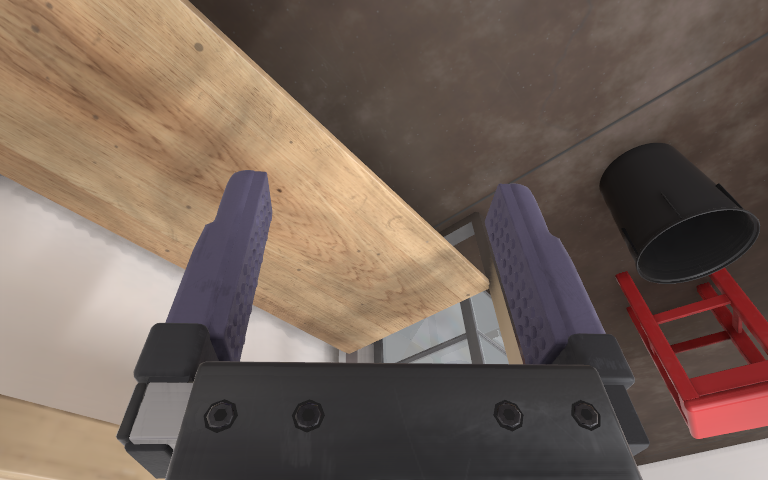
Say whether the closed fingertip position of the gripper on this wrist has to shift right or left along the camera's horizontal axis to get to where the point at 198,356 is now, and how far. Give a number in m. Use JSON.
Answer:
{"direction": "left", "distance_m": 0.034}

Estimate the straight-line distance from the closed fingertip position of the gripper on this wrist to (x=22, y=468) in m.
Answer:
0.19

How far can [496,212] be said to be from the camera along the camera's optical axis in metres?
0.13

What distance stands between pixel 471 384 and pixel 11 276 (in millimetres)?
921

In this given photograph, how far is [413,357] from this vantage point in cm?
129.5

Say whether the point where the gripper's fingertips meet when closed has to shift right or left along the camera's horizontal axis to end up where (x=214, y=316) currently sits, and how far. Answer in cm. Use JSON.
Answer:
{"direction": "left", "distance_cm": 3.5}

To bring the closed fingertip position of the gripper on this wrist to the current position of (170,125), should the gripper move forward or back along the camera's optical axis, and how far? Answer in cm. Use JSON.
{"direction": "forward", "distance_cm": 53.1}

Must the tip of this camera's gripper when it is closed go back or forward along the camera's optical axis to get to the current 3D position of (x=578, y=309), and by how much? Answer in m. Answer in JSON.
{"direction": "back", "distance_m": 0.035}

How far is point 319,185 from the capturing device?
2.492ft

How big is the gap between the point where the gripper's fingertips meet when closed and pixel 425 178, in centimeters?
95.9

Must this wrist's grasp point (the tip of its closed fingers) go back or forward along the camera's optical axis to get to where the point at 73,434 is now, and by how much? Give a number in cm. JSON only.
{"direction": "forward", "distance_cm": 6.0}

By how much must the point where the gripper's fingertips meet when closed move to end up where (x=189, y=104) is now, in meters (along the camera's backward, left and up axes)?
(-0.507, 0.299, 0.195)

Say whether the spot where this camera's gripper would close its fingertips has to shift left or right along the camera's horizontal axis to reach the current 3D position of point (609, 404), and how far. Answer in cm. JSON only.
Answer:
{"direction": "right", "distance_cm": 3.8}

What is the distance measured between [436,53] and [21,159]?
0.77 metres

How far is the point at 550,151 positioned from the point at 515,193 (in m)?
1.00

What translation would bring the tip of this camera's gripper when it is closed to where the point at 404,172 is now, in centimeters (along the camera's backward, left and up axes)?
(-92.5, -5.3, 15.9)

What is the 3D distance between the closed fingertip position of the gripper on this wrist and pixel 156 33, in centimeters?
59.4

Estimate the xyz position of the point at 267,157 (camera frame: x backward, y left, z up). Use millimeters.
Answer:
(-712, 200, 142)

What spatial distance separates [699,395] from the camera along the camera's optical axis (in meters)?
1.09

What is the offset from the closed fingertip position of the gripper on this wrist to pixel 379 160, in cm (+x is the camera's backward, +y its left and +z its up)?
(-89.6, 1.1, 18.4)
